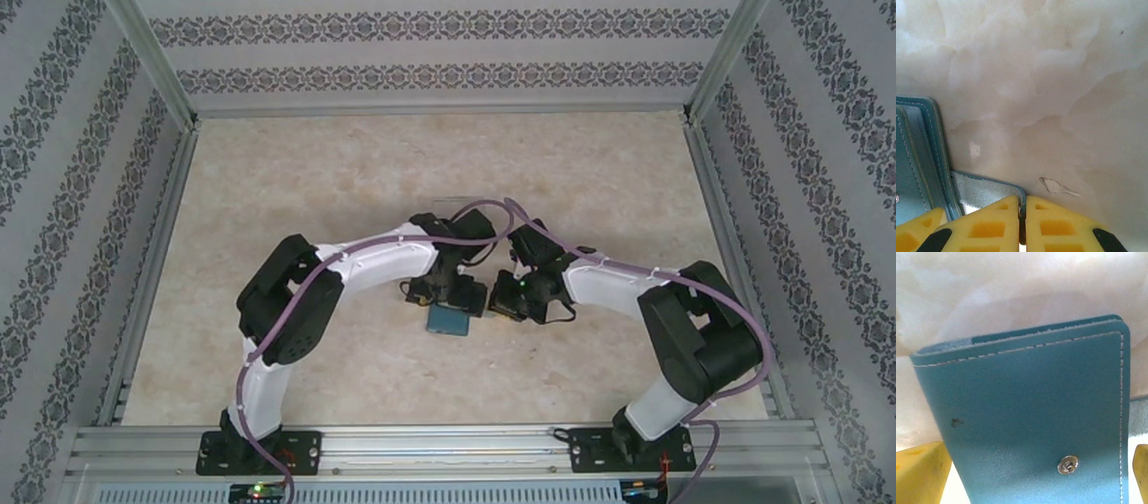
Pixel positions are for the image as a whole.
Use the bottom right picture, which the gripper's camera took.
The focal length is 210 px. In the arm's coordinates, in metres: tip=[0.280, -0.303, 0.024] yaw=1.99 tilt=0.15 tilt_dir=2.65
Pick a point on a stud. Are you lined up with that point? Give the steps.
Stud: pixel (1067, 465)
Where the gripper would land: (1042, 453)
Gap right in the picture ≈ 0.008 m
Gap up in the picture ≈ 0.005 m, ignoring height (the point only appears below the landing spot because of the viewpoint)
Picture right, in the arm's axes = (cos(yaw), sin(yaw)) = (cos(1.99), sin(1.99)) = (-0.407, 0.913)
Picture up, in the arm's axes = (-sin(yaw), cos(yaw)) = (-0.913, -0.407)
Move = gap right × picture right + gap up × picture up = 0.008 × (-0.407, 0.913) + 0.005 × (-0.913, -0.407) = (-0.008, 0.005) m
Goal = tip + move = (0.280, -0.303) + (-0.008, 0.005) = (0.272, -0.298) m
Distance to move = √((-0.008)² + 0.005²) = 0.009 m
Lined up (within 0.02 m)? 0.009 < 0.02, so yes
